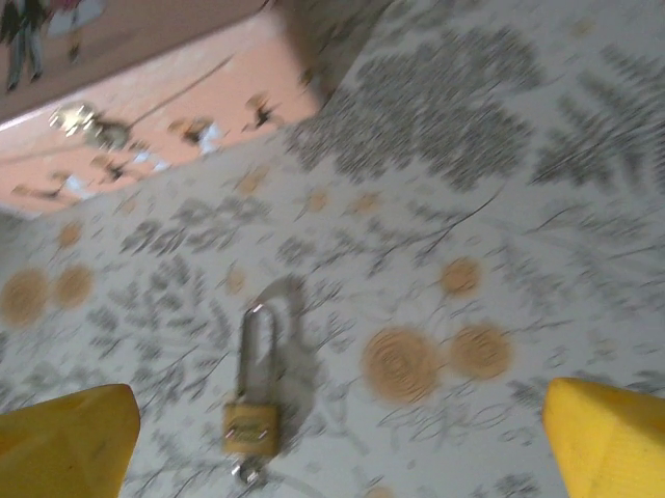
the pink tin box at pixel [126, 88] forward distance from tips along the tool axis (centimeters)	14.4
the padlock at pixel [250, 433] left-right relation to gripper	left
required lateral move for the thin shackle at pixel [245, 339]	left
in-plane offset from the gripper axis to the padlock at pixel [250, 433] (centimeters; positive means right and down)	(-4.4, 10.3)
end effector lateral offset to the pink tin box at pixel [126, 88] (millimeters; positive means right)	-103
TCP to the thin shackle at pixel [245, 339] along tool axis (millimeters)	121
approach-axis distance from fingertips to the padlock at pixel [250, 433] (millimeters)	79
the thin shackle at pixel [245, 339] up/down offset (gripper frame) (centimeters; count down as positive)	7.5
